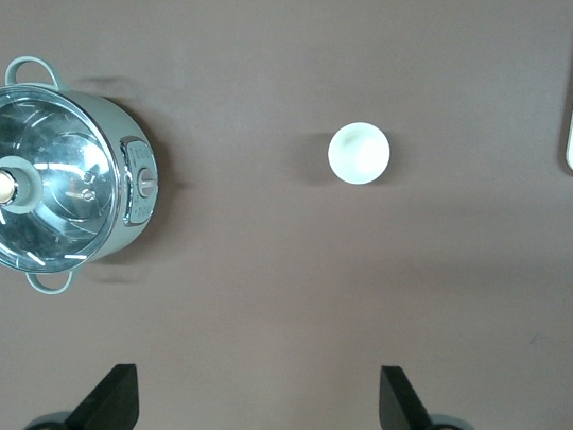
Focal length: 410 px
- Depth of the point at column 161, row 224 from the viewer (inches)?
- ~25.8 in.
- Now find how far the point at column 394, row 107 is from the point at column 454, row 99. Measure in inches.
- ~3.3 in.
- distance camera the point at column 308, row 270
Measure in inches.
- ~25.3 in.
